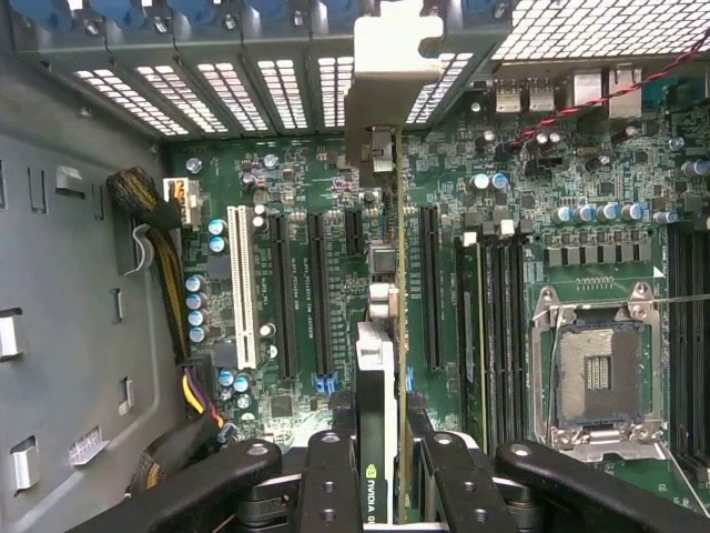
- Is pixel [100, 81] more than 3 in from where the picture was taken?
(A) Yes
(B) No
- A
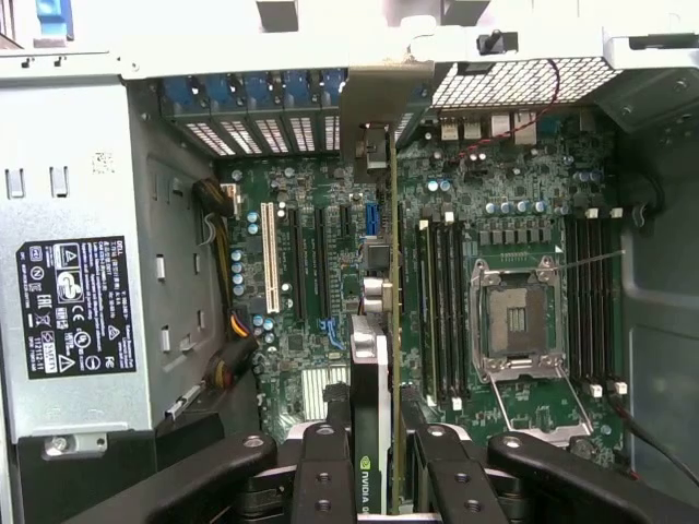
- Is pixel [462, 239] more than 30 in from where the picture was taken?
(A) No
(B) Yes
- A
